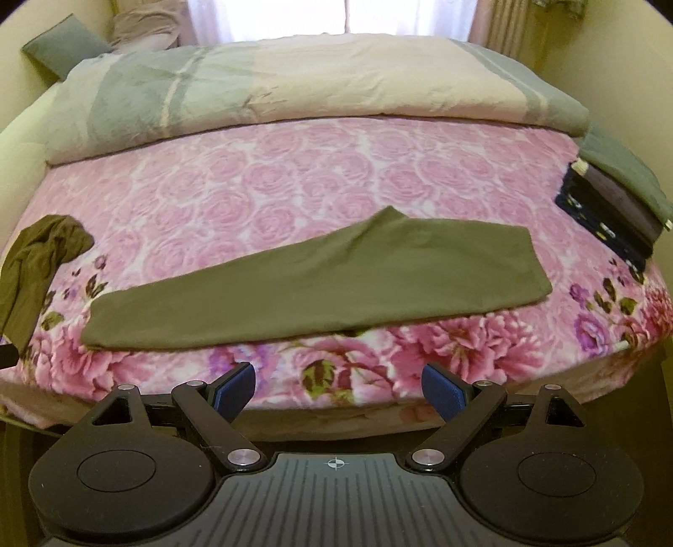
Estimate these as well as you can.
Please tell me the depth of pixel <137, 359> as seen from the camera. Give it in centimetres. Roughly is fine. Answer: 36
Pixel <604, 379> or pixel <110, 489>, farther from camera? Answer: pixel <604, 379>
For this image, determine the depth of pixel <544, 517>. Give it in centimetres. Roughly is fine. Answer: 4
